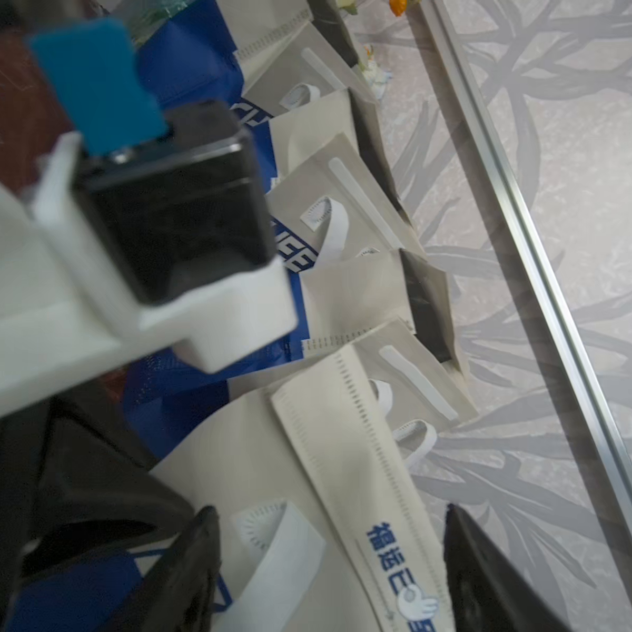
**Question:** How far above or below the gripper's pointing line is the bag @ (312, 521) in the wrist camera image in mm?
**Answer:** 42 millimeters down

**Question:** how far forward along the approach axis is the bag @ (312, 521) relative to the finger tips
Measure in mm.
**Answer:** ~30 millimeters

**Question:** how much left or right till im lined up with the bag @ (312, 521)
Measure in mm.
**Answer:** 8 millimeters left

